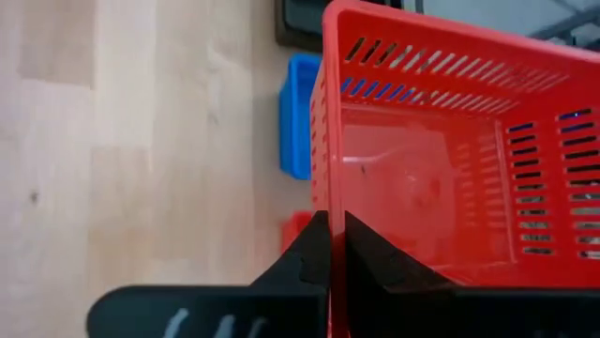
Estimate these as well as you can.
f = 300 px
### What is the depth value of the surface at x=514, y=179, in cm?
19.1cm

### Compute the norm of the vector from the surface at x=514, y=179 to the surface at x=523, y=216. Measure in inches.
0.9in

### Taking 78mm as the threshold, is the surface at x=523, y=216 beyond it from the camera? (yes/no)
yes

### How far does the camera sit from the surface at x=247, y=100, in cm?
31.6cm

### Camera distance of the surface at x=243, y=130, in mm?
310mm

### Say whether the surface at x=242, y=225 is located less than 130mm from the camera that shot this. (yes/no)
no

